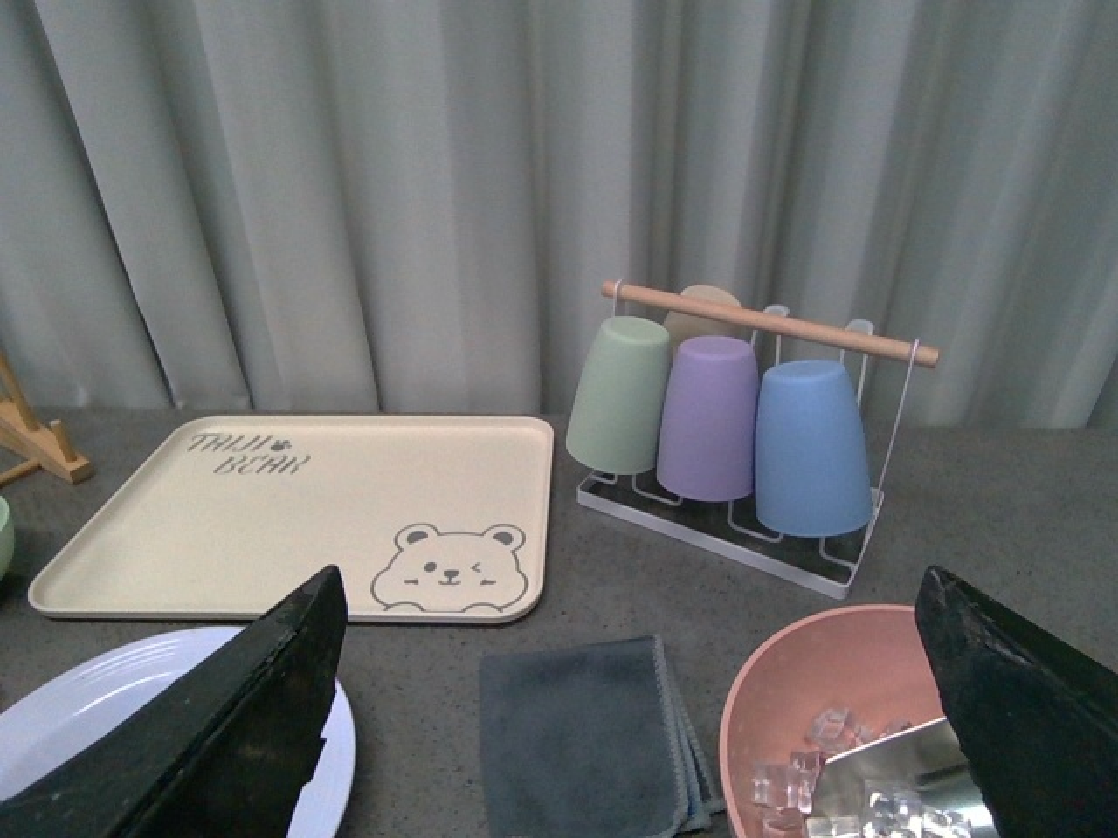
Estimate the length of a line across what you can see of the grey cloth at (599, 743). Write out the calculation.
Actual span ≈ 12.1 cm
Opposite edges: (482, 758), (692, 732)
Apparent span = √((692 − 482)² + (758 − 732)²) = 212 px
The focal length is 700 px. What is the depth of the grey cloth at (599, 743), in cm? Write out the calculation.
Depth = focal length × actual span / apparent span = 700 × 12.1 / 212 = 40.0 cm
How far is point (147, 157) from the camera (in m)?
0.611
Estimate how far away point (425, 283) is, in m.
0.673
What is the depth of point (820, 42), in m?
0.596
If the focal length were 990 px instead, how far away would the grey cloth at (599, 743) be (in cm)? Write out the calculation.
Depth = focal length × actual span / apparent span = 990 × 12.1 / 212 = 56.5 cm
